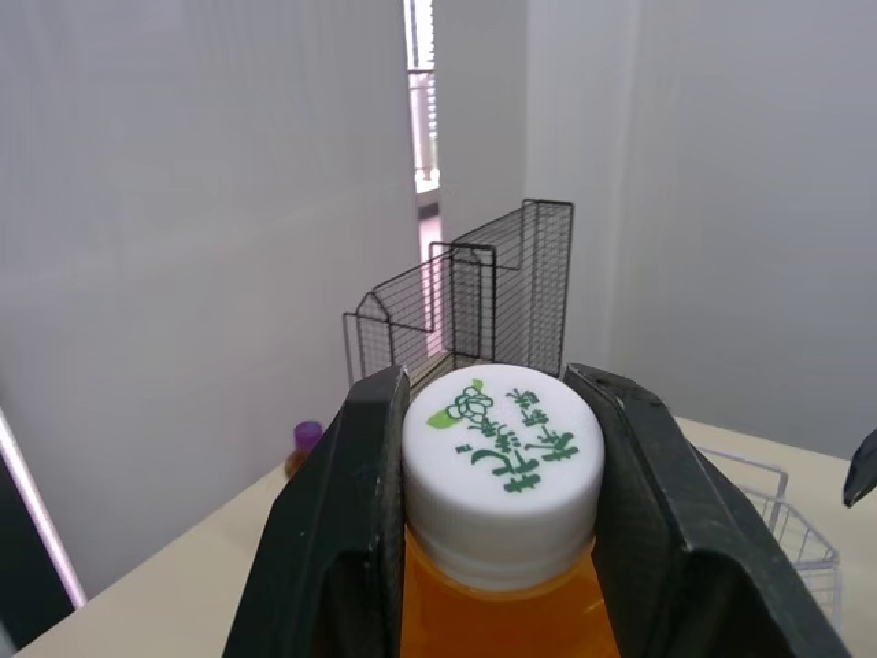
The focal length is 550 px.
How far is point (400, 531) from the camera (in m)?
0.07
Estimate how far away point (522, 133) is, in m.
0.92
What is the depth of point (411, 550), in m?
0.08
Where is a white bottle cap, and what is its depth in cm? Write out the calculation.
Pixel: (500, 442)
Edges: (503, 365), (503, 590)
Size in pixels = 590 - 365 = 225 px
Actual size ≈ 3.4 cm
Depth = focal length × actual size / size in pixels = 550 × 3.4 / 225 = 8.3 cm
